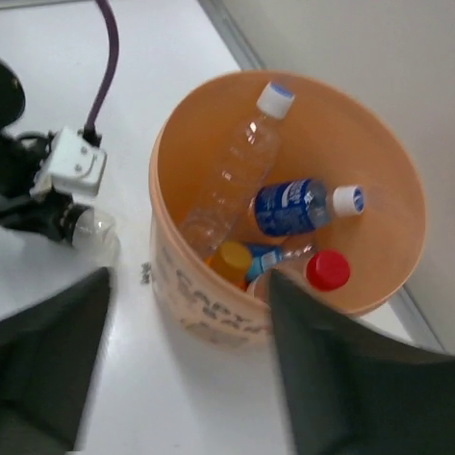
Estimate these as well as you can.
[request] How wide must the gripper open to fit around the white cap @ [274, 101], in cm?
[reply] 2.9
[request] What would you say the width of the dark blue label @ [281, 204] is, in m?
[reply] 0.064
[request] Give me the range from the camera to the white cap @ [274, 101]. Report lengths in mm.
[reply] 353
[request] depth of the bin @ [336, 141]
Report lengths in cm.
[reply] 38.7
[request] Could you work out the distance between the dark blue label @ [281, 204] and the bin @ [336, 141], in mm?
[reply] 86
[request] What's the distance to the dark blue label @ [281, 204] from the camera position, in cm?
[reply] 41.7
